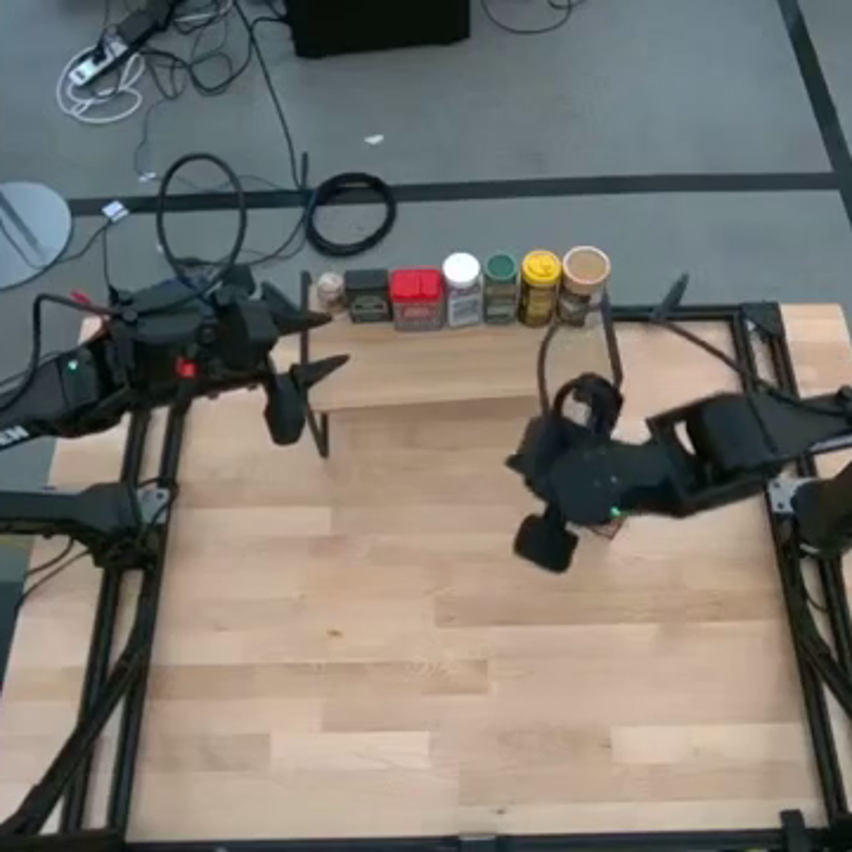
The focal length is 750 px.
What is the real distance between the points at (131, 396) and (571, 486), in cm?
40.0
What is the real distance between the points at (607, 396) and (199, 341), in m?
0.394
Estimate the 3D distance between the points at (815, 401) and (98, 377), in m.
0.618
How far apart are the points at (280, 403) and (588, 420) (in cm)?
29.6
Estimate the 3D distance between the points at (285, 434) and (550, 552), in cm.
28.2
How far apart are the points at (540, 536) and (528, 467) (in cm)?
7.0
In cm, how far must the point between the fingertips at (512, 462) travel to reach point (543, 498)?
7.9
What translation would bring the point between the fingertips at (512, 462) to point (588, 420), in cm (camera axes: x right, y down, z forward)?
6.8, -4.3, -5.1
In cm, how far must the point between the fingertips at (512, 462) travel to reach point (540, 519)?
11.3
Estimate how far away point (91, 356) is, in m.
0.696
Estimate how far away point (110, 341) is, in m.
0.691
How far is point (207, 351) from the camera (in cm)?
72.8
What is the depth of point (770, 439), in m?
0.561
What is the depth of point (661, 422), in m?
0.598
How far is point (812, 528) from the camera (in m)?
0.912
